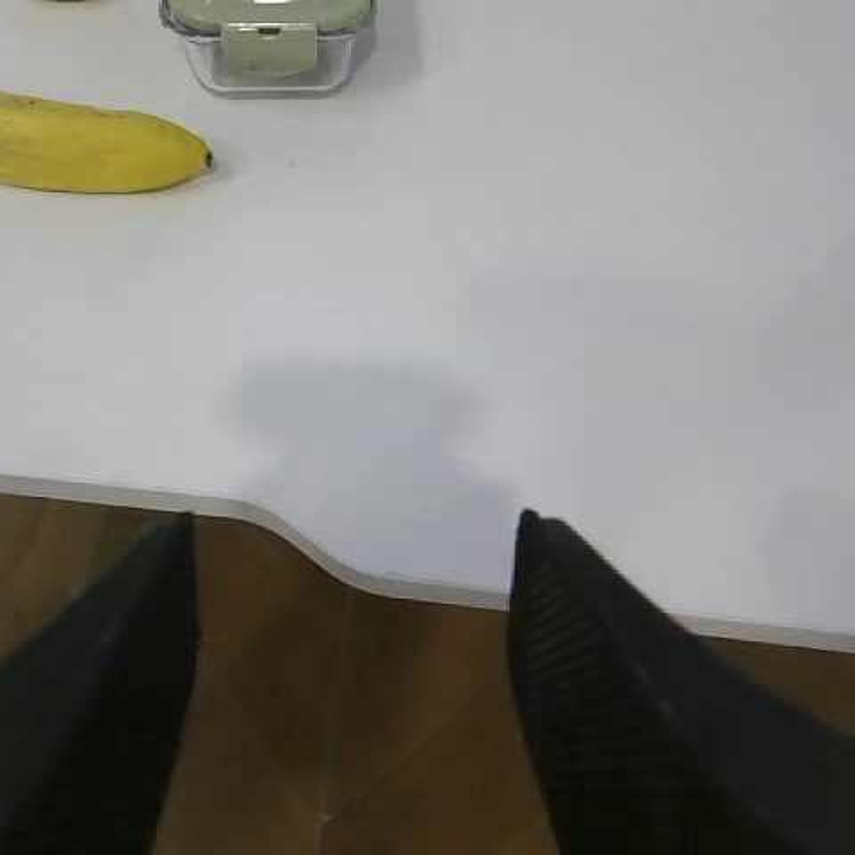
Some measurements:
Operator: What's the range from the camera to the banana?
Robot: 409 millimetres.
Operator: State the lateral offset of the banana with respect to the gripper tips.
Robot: 147 millimetres to the left.
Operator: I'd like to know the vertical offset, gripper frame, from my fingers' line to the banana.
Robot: 11 millimetres up.
